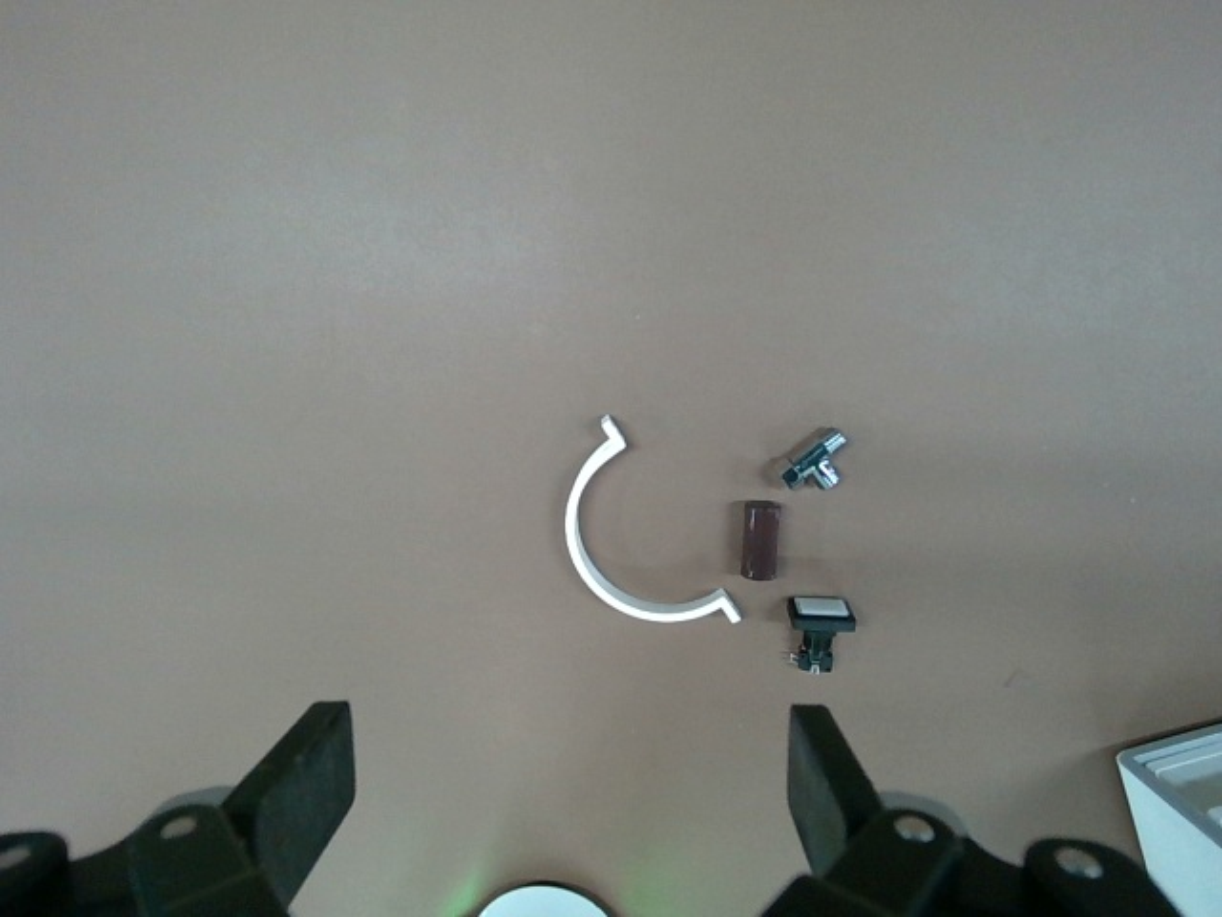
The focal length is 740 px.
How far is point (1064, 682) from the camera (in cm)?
62.7
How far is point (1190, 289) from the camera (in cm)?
56.2
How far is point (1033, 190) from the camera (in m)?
0.556
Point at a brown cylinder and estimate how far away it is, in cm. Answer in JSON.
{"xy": [760, 514], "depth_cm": 58.7}
